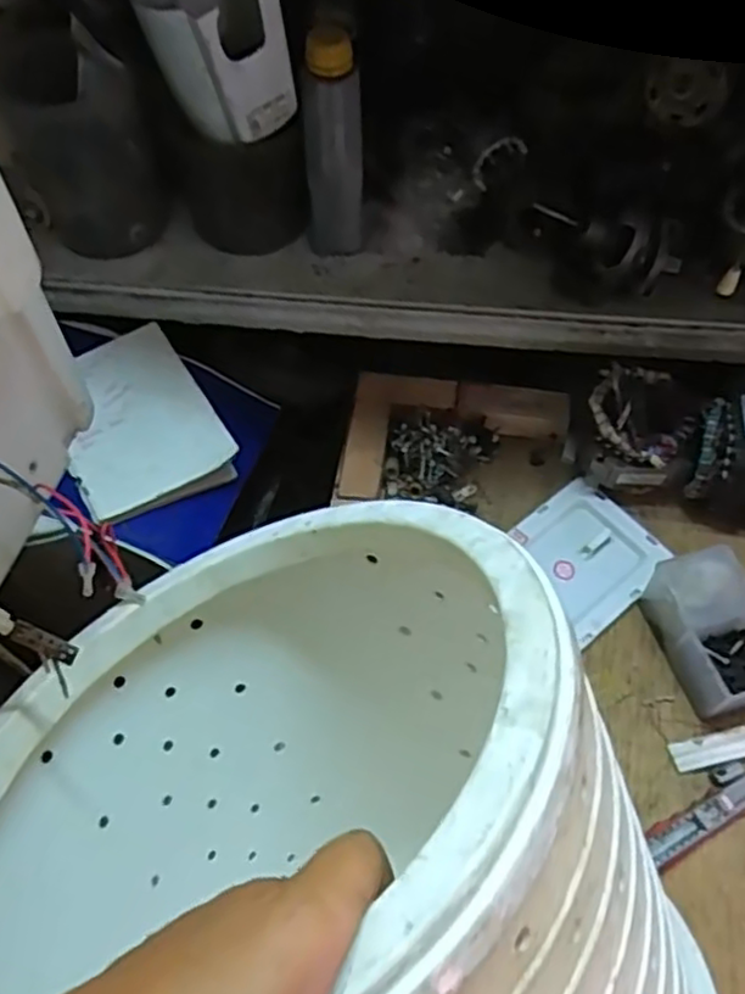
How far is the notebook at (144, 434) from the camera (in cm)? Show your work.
Edge pixels: (82, 355), (178, 499)
Actual size: about 17.9 cm
Size in pixels = sqrt((178 - 82)^2 + (499 - 355)^2) = 173 px
Focal length: about 770 px
Depth = focal length * actual size / size in pixels = 770 * 17.9 / 173 = 79.7 cm
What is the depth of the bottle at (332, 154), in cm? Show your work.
Edge pixels: (326, 23), (340, 254)
Actual size: about 23.3 cm
Size in pixels = sqrt((340 - 326)^2 + (254 - 23)^2) = 231 px
Depth = focal length * actual size / size in pixels = 770 * 23.3 / 231 = 77.7 cm
